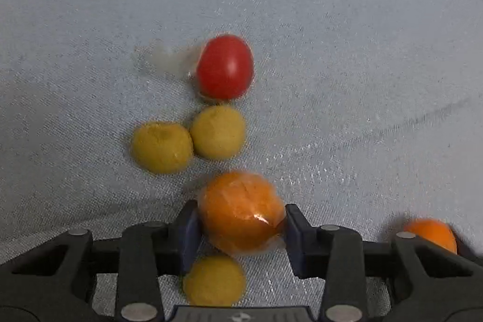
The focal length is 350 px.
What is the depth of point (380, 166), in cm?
18.4
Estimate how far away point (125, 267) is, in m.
0.076
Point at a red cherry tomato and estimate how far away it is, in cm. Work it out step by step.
Position in the image: (226, 62)
Opposite edges: (224, 34), (224, 100)
Apparent size = 100 - 34 = 66 px
Physical size ≈ 3.3 cm
Distance = focal length · physical size / apparent size = 350 · 3.3 / 66 = 17.5 cm
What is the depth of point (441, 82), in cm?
21.1
